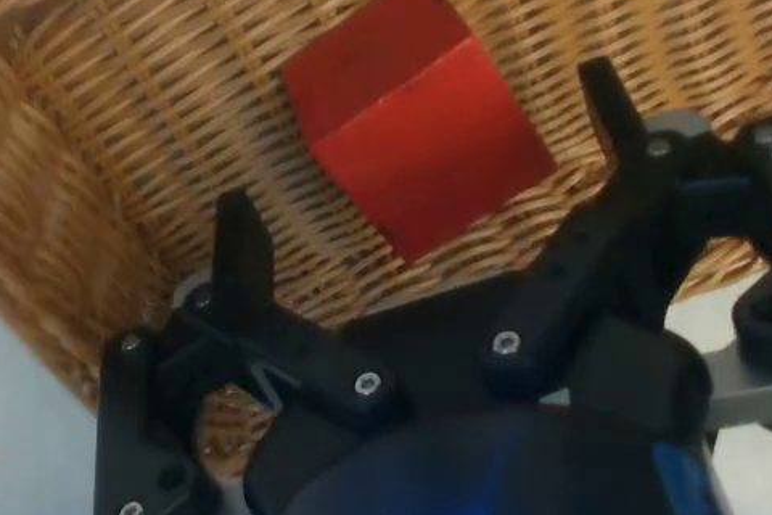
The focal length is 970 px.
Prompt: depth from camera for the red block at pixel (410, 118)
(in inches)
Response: Estimated at 9.7 in.

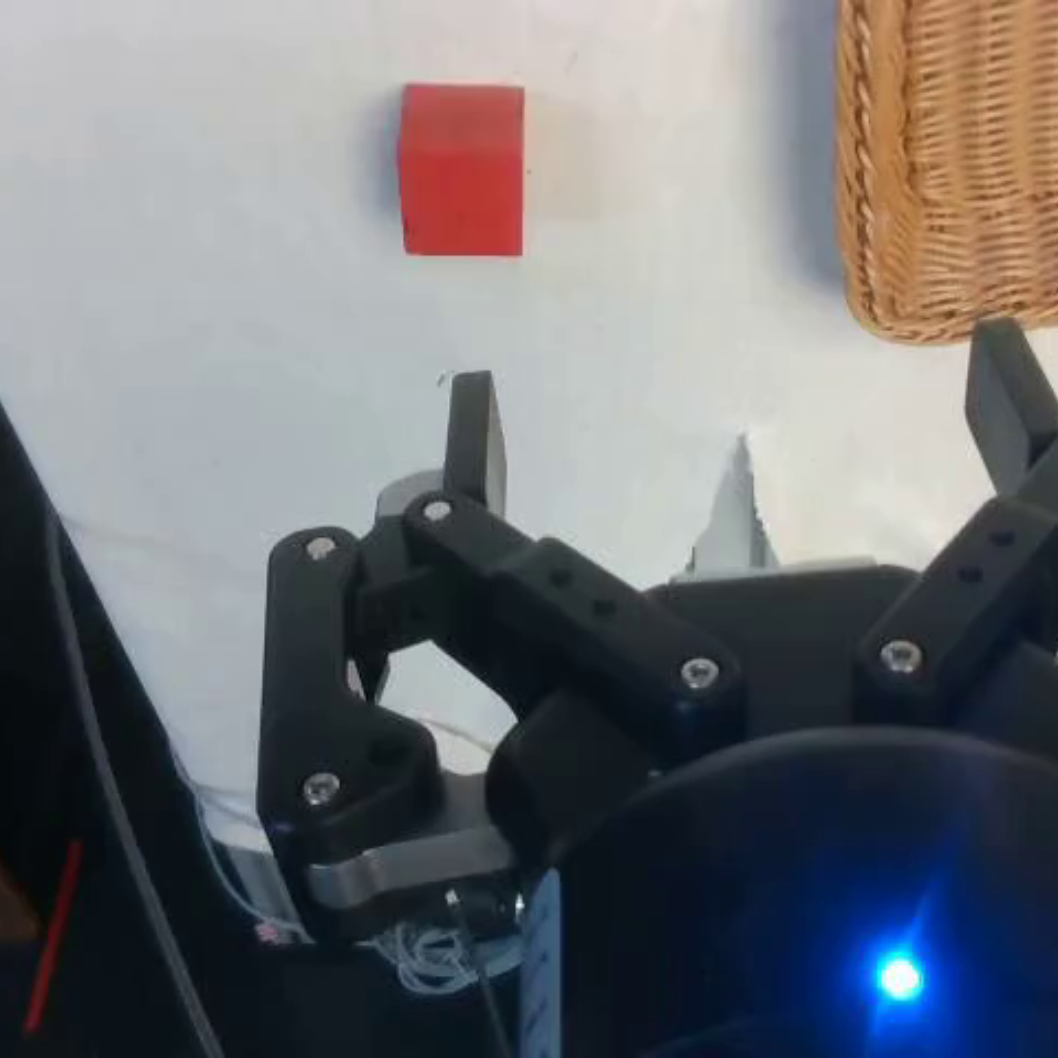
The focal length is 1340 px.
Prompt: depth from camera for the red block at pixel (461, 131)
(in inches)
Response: Estimated at 20.8 in.

